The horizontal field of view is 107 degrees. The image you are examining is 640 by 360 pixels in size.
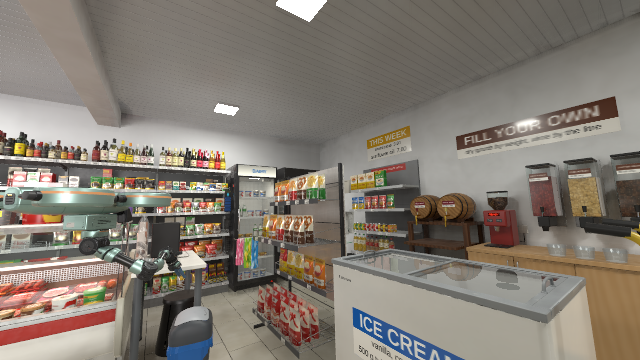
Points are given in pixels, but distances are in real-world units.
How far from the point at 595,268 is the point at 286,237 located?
230.4 centimetres

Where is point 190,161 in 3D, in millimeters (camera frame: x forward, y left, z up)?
(3605, 1955, 279)

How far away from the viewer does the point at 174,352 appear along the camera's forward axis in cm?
146.7

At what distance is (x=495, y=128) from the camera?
271.1 centimetres

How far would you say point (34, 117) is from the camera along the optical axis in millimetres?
3088

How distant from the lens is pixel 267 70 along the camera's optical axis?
2.61m

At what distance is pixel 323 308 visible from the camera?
9.658 ft

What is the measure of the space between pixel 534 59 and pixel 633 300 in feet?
7.30

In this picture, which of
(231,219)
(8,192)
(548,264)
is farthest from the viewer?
(231,219)

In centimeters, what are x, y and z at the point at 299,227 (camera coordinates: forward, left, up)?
(194.6, 16.7, -38.7)

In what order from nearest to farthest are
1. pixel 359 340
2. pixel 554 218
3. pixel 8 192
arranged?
1. pixel 8 192
2. pixel 359 340
3. pixel 554 218

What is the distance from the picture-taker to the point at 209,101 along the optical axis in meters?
3.31

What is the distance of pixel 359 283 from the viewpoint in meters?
1.40

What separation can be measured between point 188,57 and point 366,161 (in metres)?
3.06

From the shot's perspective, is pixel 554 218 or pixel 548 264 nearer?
pixel 548 264

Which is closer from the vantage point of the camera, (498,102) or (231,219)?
(498,102)

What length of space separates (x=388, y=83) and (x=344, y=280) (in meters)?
2.43

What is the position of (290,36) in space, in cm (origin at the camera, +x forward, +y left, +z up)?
(210.6, 26.0, 126.6)

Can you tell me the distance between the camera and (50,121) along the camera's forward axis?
10.386 ft

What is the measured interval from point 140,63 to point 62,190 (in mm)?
2119

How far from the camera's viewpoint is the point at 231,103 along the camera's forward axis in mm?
3387

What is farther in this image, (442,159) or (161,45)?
(442,159)

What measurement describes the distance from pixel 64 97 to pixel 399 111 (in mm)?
4637
